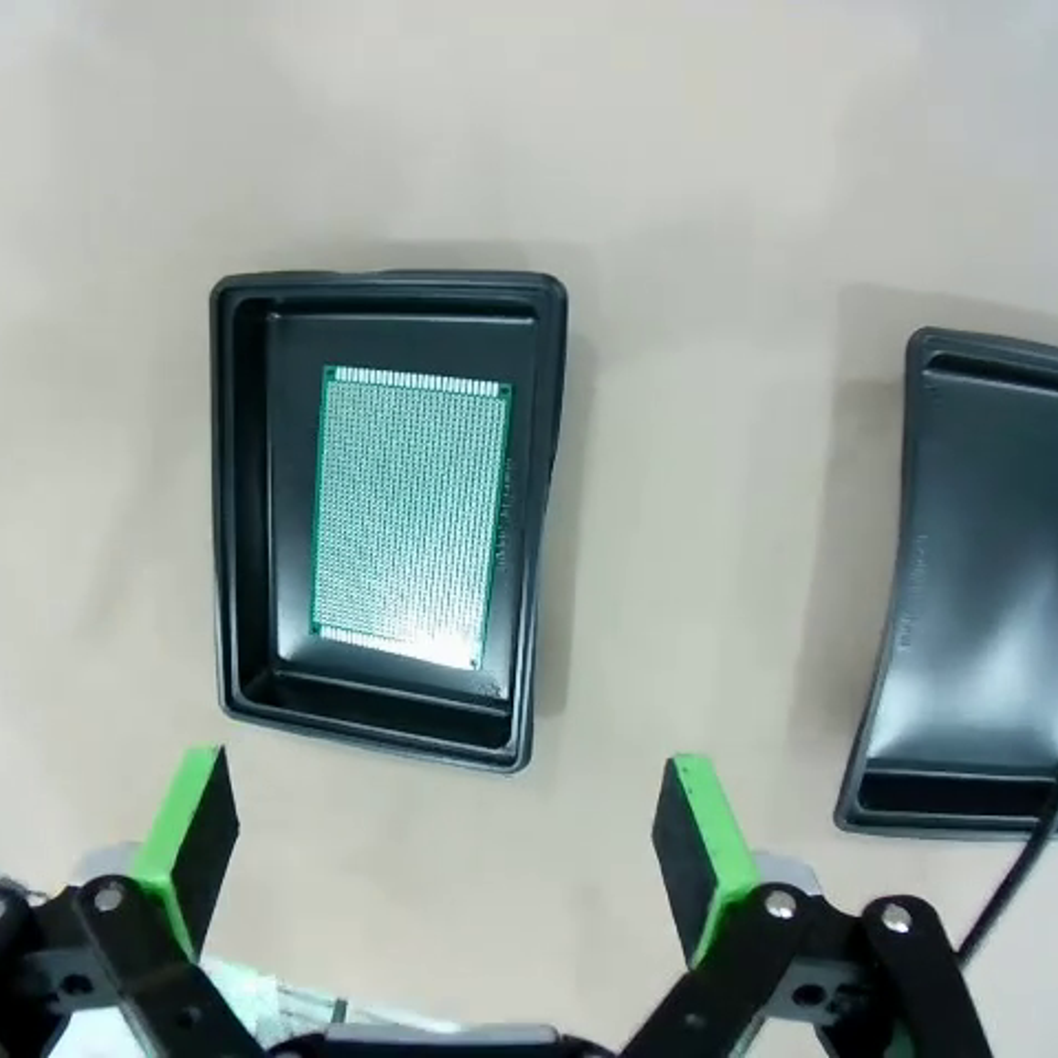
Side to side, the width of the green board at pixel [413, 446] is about 78 millimetres.
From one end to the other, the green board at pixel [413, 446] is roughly 119 millimetres.
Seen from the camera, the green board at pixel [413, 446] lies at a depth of 316 millimetres.
